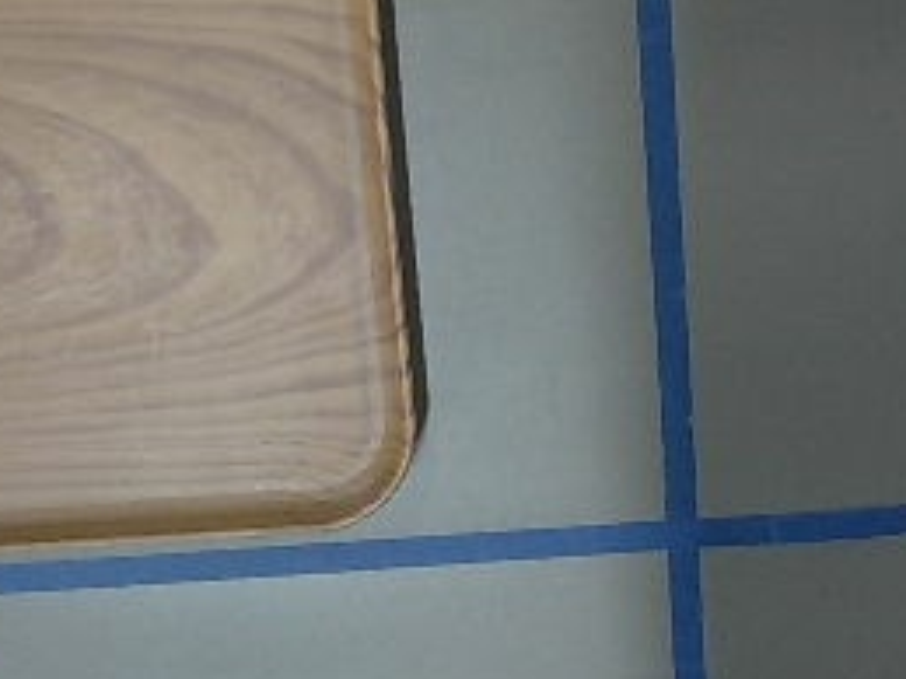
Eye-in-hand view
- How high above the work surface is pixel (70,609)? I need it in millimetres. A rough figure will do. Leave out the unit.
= 0
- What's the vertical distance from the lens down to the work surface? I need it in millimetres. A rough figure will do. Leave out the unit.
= 480
